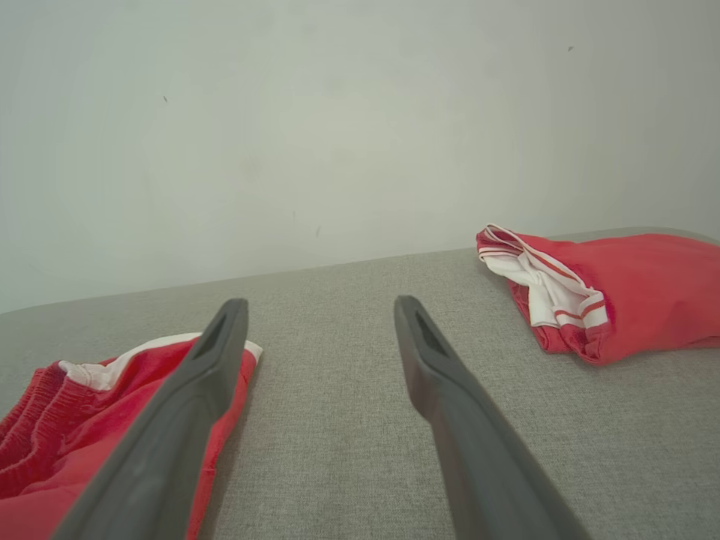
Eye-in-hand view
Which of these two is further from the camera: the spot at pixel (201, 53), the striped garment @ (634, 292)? spot at pixel (201, 53)
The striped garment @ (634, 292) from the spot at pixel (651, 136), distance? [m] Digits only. 0.435
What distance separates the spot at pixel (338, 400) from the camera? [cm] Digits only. 24.8
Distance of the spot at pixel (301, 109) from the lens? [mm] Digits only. 568
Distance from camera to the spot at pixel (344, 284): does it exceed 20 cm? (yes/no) yes
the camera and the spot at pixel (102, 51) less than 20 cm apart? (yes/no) no
